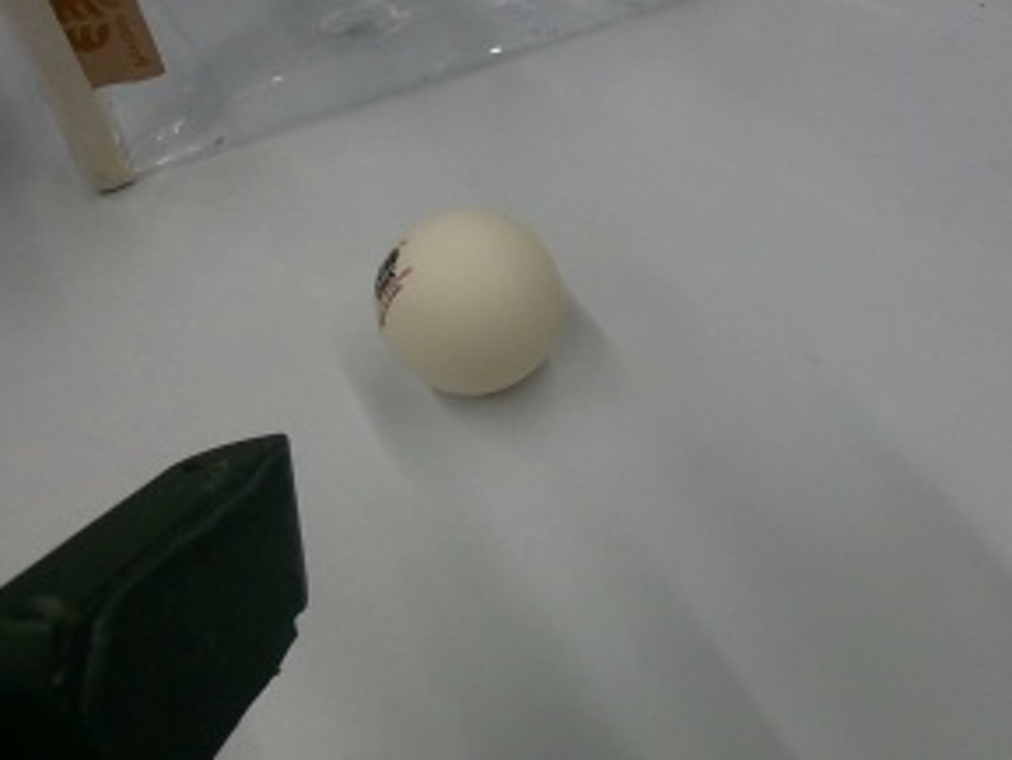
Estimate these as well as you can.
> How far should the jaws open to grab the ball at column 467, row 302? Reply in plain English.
The span of the ball at column 467, row 302 from edge to edge is 3.8 centimetres.
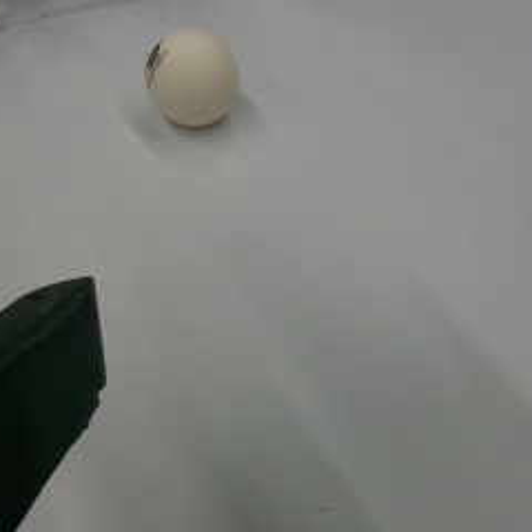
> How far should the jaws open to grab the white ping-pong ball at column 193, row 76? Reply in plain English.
The span of the white ping-pong ball at column 193, row 76 from edge to edge is 3.8 centimetres.
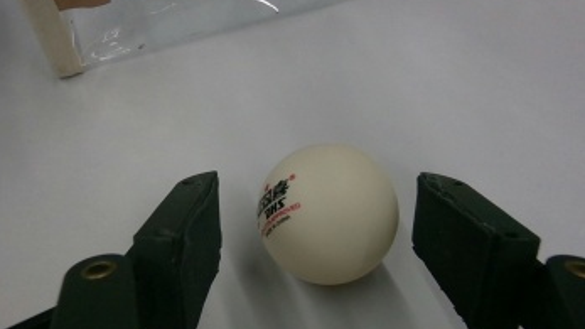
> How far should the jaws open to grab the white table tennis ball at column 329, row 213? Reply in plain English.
The span of the white table tennis ball at column 329, row 213 from edge to edge is 3.7 centimetres.
